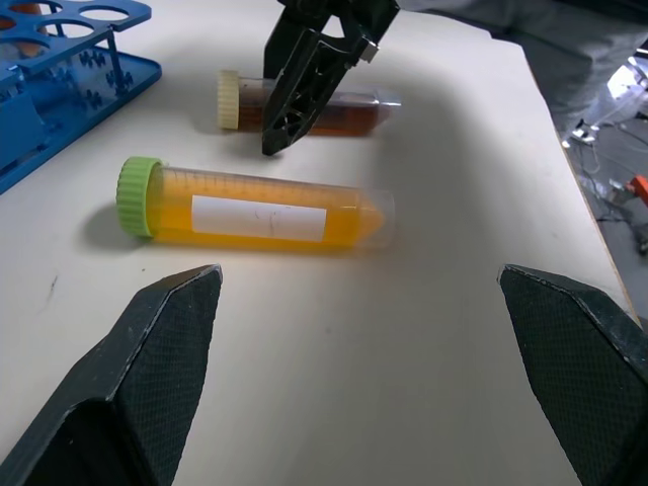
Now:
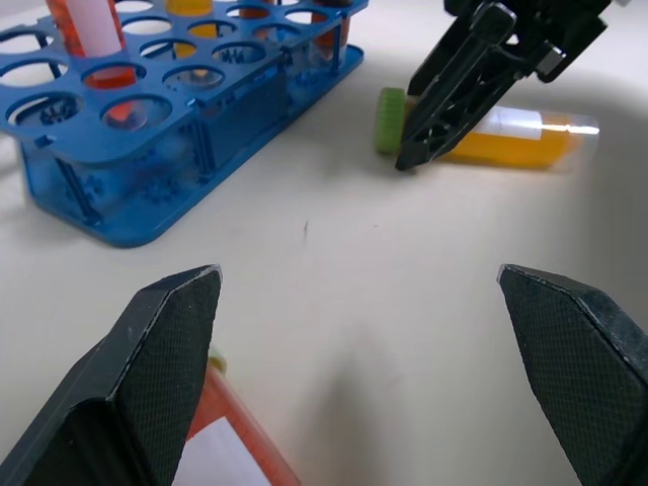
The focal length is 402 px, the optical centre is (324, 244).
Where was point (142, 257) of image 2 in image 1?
out of view
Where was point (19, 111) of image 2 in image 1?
out of view
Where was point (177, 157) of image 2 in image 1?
out of view
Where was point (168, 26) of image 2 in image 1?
out of view
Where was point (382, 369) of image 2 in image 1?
hidden
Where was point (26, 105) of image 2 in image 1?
out of view
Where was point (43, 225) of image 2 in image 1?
out of view
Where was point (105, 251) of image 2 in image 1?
out of view
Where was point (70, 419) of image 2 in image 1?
on the gripper
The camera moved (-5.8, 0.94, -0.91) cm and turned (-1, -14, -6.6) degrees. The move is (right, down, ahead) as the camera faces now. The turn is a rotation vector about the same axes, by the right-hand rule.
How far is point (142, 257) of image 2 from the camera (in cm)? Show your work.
Match in image 1: out of view, so can't triangulate
Depth by eye ≈ 16.9 cm
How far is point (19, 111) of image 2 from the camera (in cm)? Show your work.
Match in image 1: out of view, so can't triangulate
Depth by eye ≈ 16.8 cm
